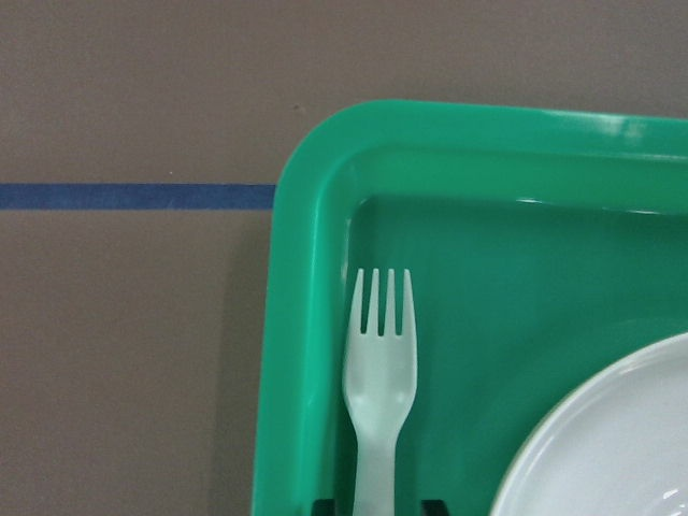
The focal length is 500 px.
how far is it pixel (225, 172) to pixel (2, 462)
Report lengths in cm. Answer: About 13.0 centimetres.
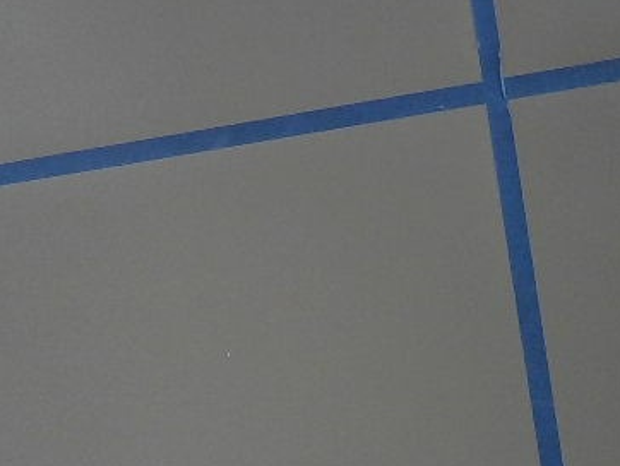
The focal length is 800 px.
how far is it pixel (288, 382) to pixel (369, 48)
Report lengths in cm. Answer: About 15.3 centimetres.
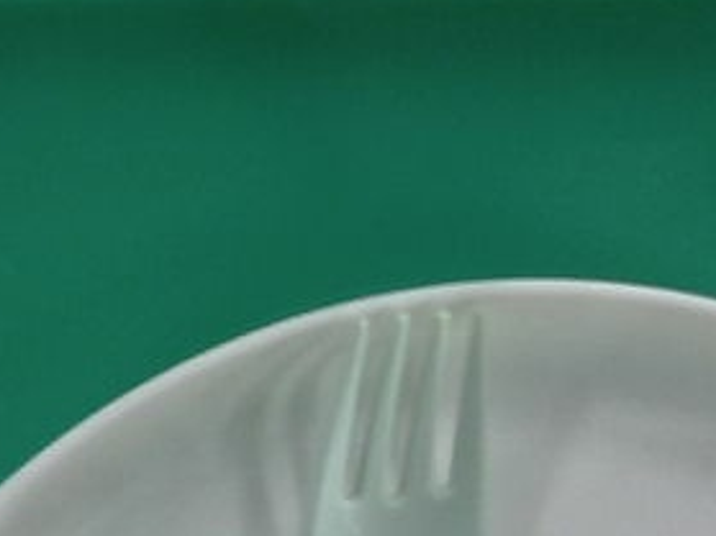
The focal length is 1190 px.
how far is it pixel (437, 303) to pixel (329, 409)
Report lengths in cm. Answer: About 1.9 centimetres.
